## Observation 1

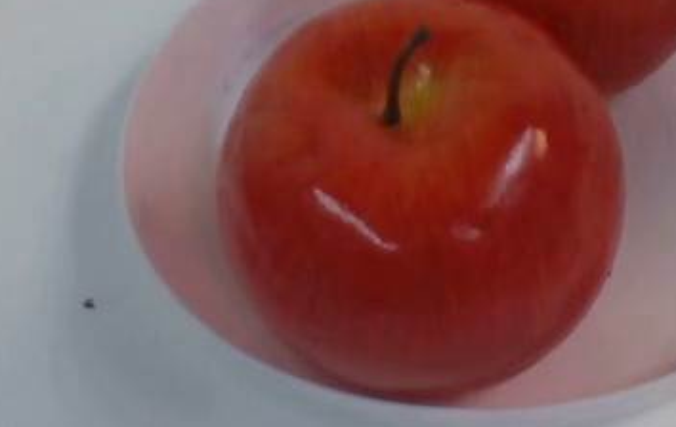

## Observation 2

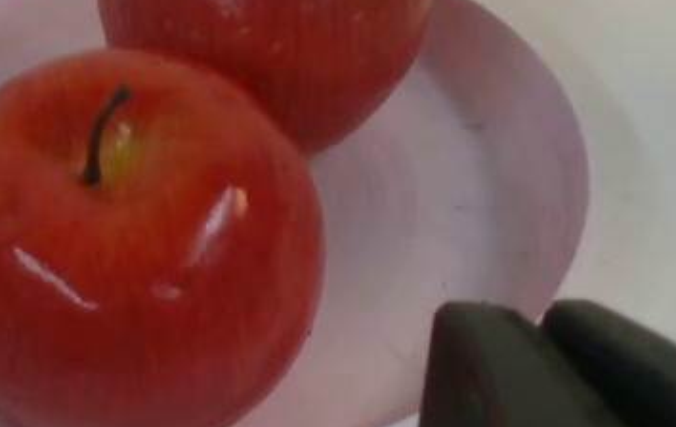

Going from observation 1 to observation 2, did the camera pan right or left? right
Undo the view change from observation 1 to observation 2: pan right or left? left
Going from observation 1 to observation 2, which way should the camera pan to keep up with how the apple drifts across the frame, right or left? left
